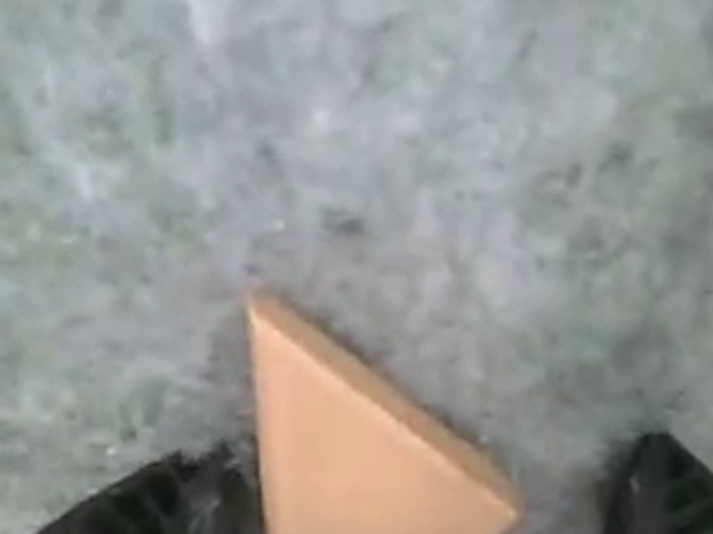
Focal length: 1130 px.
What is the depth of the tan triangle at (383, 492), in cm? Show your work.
True span ≈ 2.5 cm
Edges: (263, 503), (509, 482)
Span in the image = sqrt((509 - 263)^2 + (503 - 482)^2) = 247 px
Distance from the camera = focal length * true span / span in the image = 1130 * 2.5 / 247 = 11.4 cm
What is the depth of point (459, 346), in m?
0.112
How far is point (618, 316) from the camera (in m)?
0.111
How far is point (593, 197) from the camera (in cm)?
10.5
